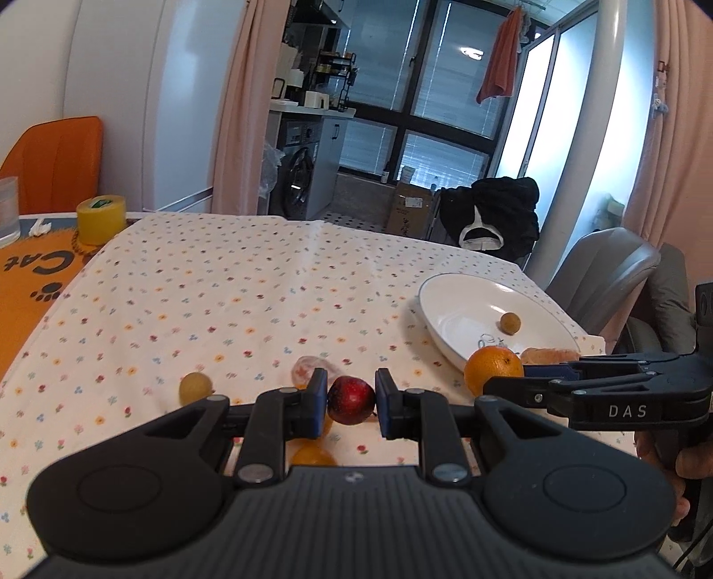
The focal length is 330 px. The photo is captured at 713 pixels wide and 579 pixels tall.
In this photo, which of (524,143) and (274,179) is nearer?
(274,179)

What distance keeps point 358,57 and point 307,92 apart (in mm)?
1091

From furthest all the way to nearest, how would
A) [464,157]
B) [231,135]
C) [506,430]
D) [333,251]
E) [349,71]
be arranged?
[464,157] → [349,71] → [231,135] → [333,251] → [506,430]

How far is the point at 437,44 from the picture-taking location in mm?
2092

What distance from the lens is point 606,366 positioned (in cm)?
18.1

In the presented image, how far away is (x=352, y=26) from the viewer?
220.7 centimetres

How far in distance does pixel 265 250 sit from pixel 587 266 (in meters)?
1.223

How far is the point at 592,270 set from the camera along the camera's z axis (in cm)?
103.0

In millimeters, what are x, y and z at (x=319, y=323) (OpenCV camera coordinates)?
(-34, 25, 328)

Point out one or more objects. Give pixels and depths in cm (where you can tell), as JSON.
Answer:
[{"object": "orange mat", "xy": [40, 267]}, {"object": "small red fruit", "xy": [351, 400], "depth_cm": 12.6}]

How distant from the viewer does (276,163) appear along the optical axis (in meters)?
1.425

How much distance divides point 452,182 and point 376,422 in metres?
2.803

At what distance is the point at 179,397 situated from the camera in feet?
0.693

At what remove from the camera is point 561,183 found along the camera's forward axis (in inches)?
44.16

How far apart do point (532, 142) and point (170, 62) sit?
1.876 m

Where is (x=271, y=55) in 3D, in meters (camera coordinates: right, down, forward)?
(-0.308, -0.910, 0.971)

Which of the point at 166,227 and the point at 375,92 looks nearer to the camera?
the point at 166,227

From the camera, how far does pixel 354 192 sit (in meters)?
2.785
